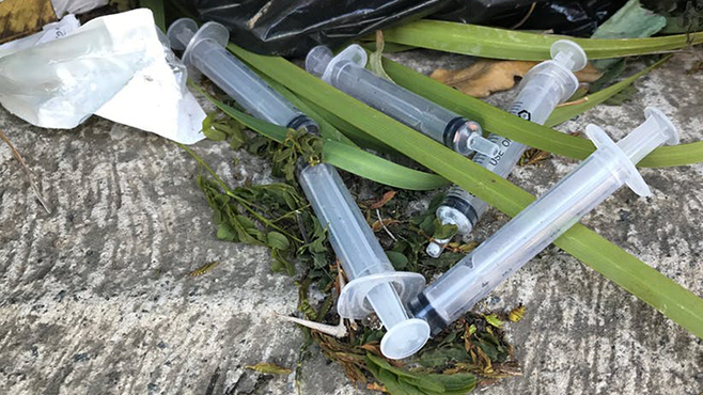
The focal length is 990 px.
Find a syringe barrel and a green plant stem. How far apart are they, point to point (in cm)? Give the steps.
Syringe barrel: pixel (542, 221), depth ≈ 34.1 cm
Green plant stem: pixel (236, 196), depth ≈ 37.1 cm
Difference across the image ≈ 11.2 cm
Depth difference = 37.1 - 34.1 = 3.0 cm
Straight-line distance = √(difference across the image² + depth difference²) = √(11.2² + 3.0²) = 11.6 cm
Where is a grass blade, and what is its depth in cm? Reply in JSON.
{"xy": [582, 145], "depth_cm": 35.9}
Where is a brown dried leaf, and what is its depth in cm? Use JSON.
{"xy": [497, 76], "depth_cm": 43.6}
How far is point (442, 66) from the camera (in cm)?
45.3
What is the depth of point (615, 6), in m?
0.46
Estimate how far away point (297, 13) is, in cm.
42.1
